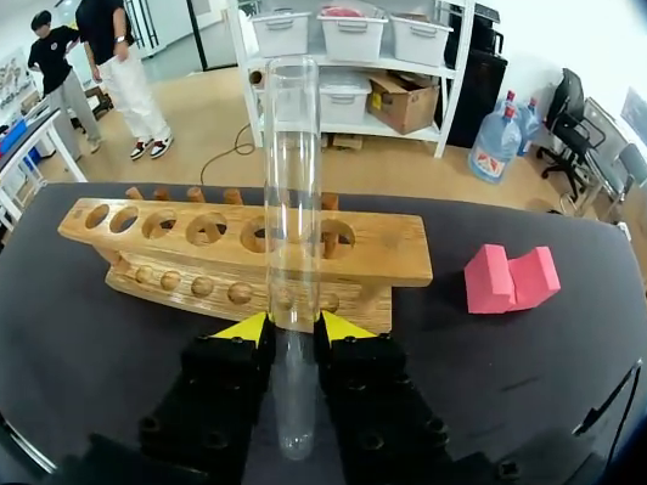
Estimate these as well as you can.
[request] Which has more distance from the camera: the test tube seen at (291, 181) or point (473, 34)?
[reply] Point (473, 34)
[request] What's the camera depth reading for point (157, 83)? A rough figure will do.
[reply] 251 centimeters
[request] What's the depth to point (246, 255)? A rough figure will do.
[reply] 11 centimeters
[request] Point (107, 117) is how far from the camera? A rough figure will do.
[reply] 212 centimeters
[request] Distance between point (372, 108) and point (473, 34) please
A rough figure will do.
[reply] 87 centimeters
[request] If you stretched a string from the test tube seen at (291, 181) straight to point (246, 255), how long would it be? A rough figure will do.
[reply] 4 centimeters
[request] At what distance from the camera does point (161, 29) appear? A rough figure will do.
[reply] 205 centimeters
[request] Which one is less deep in the scene, point (270, 345) or point (372, 108)?
[reply] Point (270, 345)
